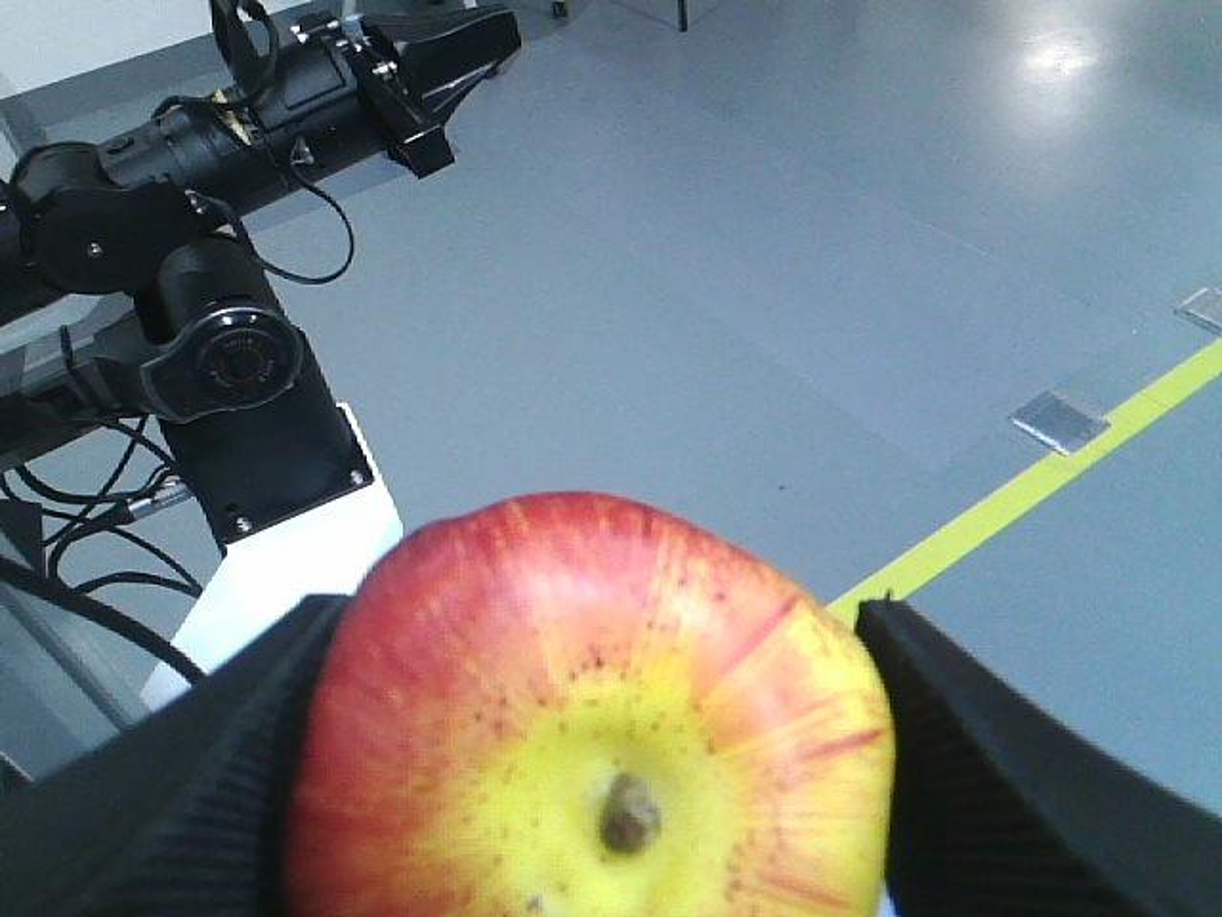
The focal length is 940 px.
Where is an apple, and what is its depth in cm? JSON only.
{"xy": [583, 711], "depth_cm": 9.5}
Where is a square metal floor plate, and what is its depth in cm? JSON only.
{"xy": [1051, 419], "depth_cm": 163.3}
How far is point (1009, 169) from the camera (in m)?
2.227
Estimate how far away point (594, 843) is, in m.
0.092
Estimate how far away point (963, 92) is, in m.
2.513
